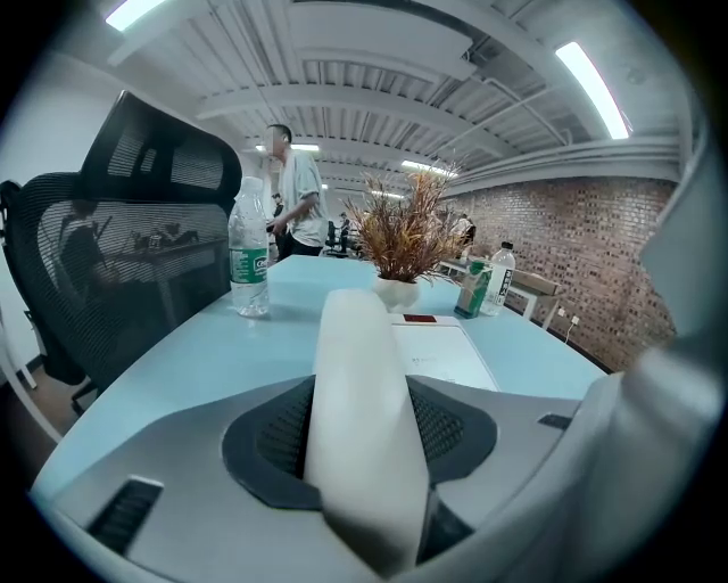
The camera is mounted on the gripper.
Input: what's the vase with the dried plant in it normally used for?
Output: It holds flowers or stems upright for decoration.
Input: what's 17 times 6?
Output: 102
Input: The surface at <289, 334> to the surface at <440, 153>, how far (centimetres)?
Output: approximately 437 cm
Input: How far from the surface at <309, 232> is the point at pixel <354, 342> (centimetres)?
Output: approximately 117 cm
Input: Less than 20 cm from the camera: is that where the point at pixel <354, 342> is? Answer yes or no.
Output: yes
Input: what is distance of the surface at <233, 183> to the camera
[centimetres]
Output: approximately 31 cm
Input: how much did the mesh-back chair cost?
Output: can't tell from the photo
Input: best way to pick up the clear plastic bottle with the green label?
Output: Grip it gently around the middle and keep it upright, since the thin plastic can crumple.
